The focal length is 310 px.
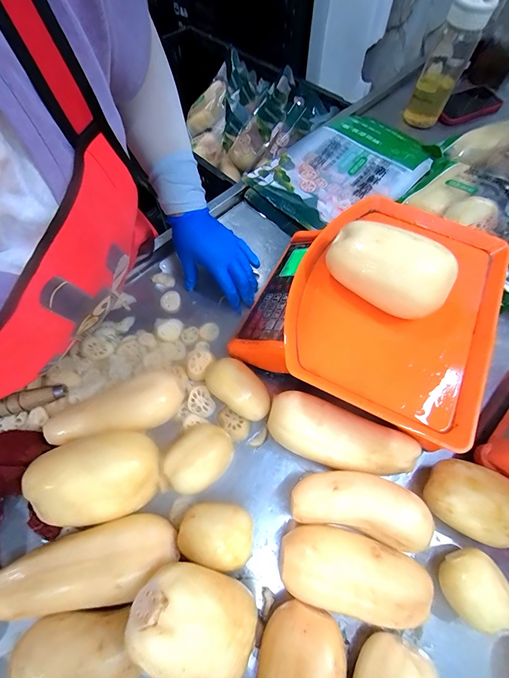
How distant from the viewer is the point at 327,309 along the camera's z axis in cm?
36.7

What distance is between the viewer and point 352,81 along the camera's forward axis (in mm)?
1056

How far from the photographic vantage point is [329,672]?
273 millimetres

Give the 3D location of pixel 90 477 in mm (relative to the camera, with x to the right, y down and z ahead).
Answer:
(-167, 141, 318)

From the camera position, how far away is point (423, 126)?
2.371 ft

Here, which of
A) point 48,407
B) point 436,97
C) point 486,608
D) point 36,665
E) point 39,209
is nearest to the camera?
point 39,209

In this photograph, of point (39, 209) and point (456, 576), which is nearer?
point (39, 209)

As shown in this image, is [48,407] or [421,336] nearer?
[421,336]

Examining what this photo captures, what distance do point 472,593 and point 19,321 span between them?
46.8 centimetres

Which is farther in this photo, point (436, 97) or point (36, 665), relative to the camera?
point (436, 97)

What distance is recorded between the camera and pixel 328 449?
1.172 ft

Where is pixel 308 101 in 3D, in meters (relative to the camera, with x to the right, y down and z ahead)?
(0.130, -0.576, 0.759)

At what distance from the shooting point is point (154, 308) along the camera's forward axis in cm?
49.0

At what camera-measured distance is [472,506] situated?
0.335 m

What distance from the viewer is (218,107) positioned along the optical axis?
2.989 feet

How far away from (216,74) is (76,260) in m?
1.000

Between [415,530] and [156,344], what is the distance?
0.379m

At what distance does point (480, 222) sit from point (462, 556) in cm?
43.2

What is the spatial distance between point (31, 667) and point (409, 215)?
61.8 centimetres

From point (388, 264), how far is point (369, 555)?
29.3cm

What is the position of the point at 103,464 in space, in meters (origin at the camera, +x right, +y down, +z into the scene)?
(-0.156, 0.130, 0.323)

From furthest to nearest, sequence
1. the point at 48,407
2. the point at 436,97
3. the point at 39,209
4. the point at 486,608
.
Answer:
the point at 436,97, the point at 48,407, the point at 486,608, the point at 39,209

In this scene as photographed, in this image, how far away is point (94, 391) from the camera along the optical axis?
0.419m
